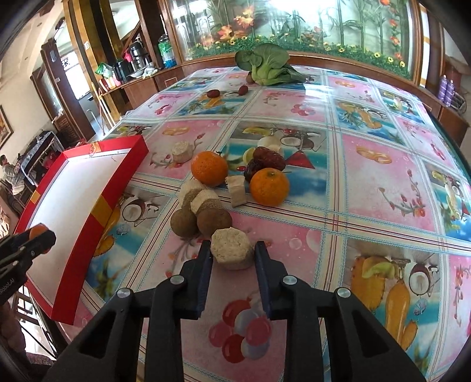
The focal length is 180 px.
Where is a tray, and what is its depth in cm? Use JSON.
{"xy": [118, 147], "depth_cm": 23.1}
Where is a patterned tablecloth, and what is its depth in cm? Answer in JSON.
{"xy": [382, 191], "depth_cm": 13.7}
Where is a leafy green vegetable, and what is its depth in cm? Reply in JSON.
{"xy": [265, 67], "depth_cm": 30.6}
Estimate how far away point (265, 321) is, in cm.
9.5
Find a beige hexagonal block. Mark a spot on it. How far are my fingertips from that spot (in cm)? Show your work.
Where the fingertips would meet: pixel (235, 248), depth ≈ 12.9 cm
Beige hexagonal block: pixel (232, 252), depth ≈ 10.6 cm
Forward = object depth - fingertip depth = 10.6 - 12.9 = -2.3 cm
Right of the fingertips ≈ -0.2 cm
Down from the fingertips ≈ -0.4 cm
Straight-line distance = √(forward² + right² + down²) = √((-2.3)² + (-0.2)² + (-0.4)²) = 2.3 cm
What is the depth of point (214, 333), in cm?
9.3
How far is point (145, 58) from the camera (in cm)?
115.8
